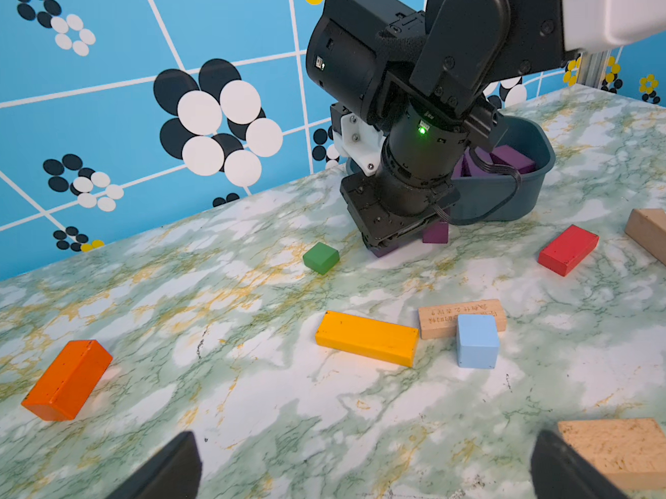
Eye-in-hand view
In the camera's view, which way would the yellow bar need to slide to line up with the pale blue cube at (478,343): right or left? Return JSON.
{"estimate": "right"}
If the yellow bar and the red block at (576,241) are sorted by x with reverse=True, which ends up last, the yellow bar or the red block at (576,241)? Return JSON.
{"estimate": "the yellow bar"}
If my eyes are on the red block at (576,241) and I'm where the camera is, should I glance left or right to spot the green cube at (319,256)? Return JSON.
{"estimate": "left"}
Looking through the camera, which side of the pale blue cube at (478,343) does the green cube at (319,256) not sit on, left or right? Return JSON.
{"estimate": "right"}
